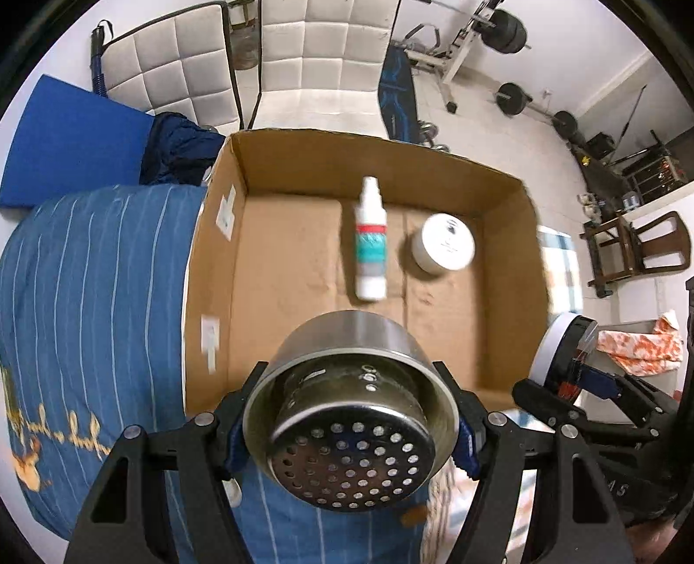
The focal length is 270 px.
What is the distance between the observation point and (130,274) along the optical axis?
0.839ft

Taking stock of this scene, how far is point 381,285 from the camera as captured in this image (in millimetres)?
287

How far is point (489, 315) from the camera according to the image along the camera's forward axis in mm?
315

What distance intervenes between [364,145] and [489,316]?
0.26 meters

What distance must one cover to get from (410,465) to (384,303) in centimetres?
24.3

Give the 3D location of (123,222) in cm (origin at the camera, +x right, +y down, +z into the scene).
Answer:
(-29.8, -8.2, 26.1)

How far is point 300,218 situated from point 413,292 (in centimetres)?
15.9

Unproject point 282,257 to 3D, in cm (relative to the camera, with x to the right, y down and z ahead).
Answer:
(-7.2, -2.8, 29.4)

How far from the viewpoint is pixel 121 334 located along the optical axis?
240 millimetres

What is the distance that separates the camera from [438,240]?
0.935ft

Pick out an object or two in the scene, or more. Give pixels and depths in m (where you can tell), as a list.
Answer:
- steel strainer cup (351,416): 0.062 m
- blue mat (71,136)
- white spray bottle (370,246): 0.276 m
- white round jar (448,243): 0.286 m
- blue striped cover (85,276)
- open cardboard box (434,162): 0.251 m

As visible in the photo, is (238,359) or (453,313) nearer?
(238,359)

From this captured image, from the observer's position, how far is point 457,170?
25.6cm

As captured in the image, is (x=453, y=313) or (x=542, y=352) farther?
(x=453, y=313)

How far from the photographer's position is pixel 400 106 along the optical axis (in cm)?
109.6

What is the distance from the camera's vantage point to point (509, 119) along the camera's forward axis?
149.5cm

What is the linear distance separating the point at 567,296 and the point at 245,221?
53.1cm

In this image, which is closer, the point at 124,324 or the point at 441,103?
the point at 124,324
